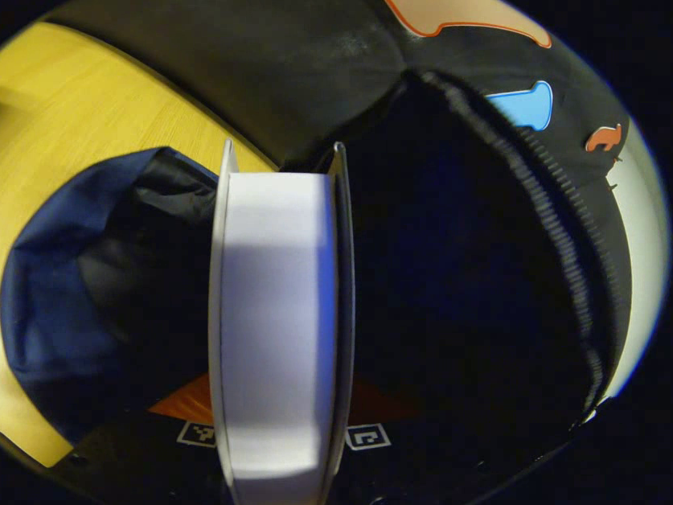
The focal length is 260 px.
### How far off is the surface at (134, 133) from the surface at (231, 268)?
My estimate is 9.5 inches.

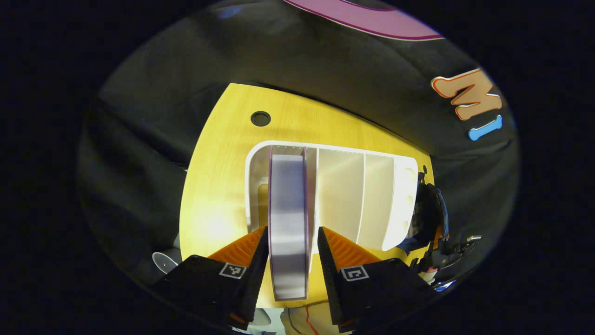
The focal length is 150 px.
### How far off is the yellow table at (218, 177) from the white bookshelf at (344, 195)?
My estimate is 10.4 inches.

